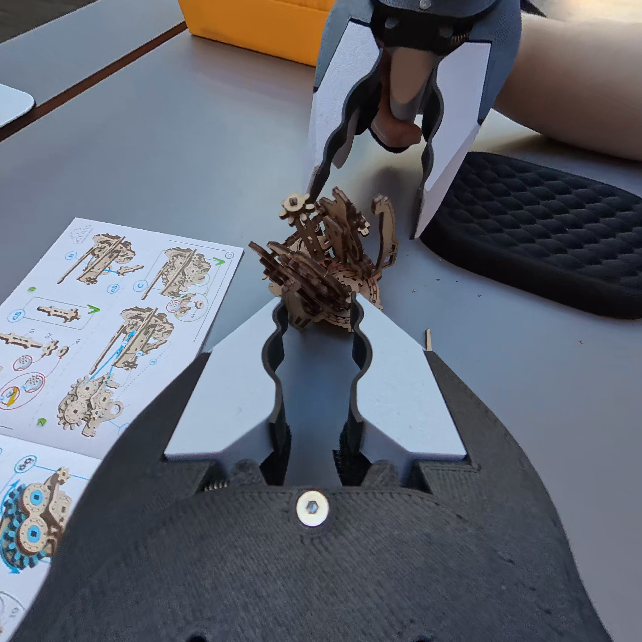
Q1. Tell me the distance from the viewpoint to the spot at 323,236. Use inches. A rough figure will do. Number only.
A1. 6

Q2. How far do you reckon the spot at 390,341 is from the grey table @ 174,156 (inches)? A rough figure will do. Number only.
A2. 11

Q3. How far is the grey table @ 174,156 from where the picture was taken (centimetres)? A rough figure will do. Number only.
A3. 25

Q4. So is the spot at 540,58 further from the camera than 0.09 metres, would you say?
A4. yep

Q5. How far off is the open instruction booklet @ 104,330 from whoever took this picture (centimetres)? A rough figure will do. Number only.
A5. 17

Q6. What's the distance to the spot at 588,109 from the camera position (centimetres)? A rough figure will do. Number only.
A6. 23

